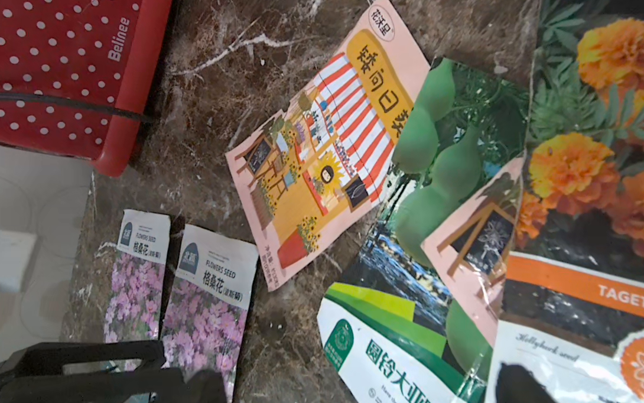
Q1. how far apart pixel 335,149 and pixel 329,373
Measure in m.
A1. roughly 0.128 m

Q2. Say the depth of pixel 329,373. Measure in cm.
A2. roughly 24.9 cm

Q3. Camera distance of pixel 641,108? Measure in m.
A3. roughly 0.135 m

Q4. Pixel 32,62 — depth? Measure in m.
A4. roughly 0.388 m

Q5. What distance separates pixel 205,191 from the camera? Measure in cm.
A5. roughly 37.5 cm

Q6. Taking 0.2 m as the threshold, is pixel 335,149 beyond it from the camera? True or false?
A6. true

